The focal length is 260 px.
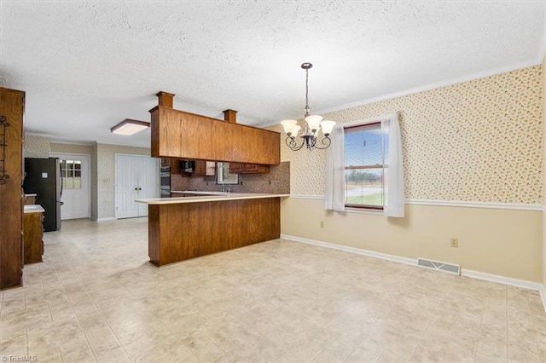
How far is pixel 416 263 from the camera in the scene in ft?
11.7

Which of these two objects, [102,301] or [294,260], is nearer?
[102,301]

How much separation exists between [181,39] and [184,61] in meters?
0.43

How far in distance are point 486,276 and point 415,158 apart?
160 centimetres

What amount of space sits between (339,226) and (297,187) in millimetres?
1115

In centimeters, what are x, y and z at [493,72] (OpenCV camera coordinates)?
(248, -123, 298)

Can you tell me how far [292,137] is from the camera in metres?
3.14

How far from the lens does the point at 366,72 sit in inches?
120

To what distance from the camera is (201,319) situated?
2180mm

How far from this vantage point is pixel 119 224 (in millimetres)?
7078

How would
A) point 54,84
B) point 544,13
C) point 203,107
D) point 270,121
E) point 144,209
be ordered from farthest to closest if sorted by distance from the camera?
point 144,209 → point 270,121 → point 203,107 → point 54,84 → point 544,13

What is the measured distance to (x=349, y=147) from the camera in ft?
14.2

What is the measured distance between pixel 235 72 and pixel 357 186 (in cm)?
253

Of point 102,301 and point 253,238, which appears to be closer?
point 102,301

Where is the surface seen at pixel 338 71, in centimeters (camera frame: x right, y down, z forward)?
(74, -125, 300)

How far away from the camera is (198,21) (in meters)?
2.07

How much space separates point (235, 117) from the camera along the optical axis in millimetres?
4629

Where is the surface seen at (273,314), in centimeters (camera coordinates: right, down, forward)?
(0, 114, 225)

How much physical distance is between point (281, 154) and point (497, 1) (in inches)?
152

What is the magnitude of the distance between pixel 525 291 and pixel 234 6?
3822 millimetres

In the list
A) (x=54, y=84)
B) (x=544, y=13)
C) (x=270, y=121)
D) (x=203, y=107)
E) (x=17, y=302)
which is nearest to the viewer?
(x=544, y=13)

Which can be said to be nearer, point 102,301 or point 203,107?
point 102,301

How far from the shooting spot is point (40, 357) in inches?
66.7
